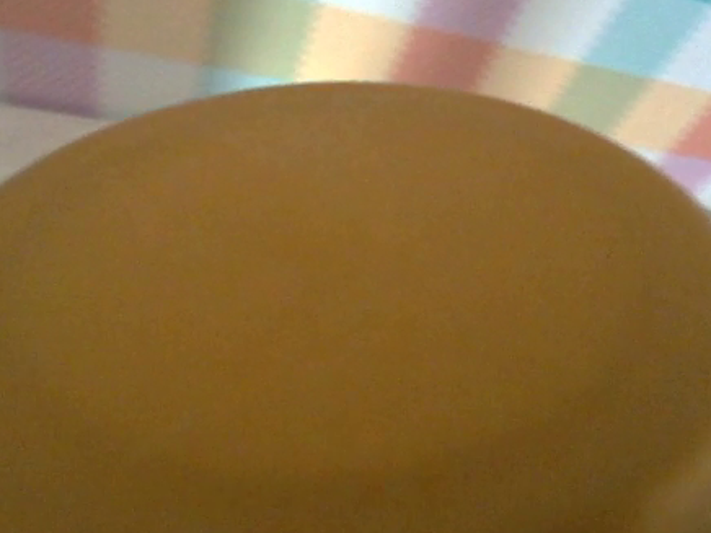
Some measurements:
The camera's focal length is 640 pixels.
> What's the distance from my viewpoint to the surface at [503, 20]? In cm, please. Roughly is fine.
56 centimetres
> Between the surface at [450, 43] and the surface at [220, 18], how far is it? In cm, please. Roughly is fine.
21 centimetres
> Let me check the distance from the surface at [439, 23] to the surface at [351, 2]. In cm, please. Roughly is fine.
8 centimetres
> Depth to the surface at [439, 23], please. In cm, please. Roughly is fine.
56 centimetres
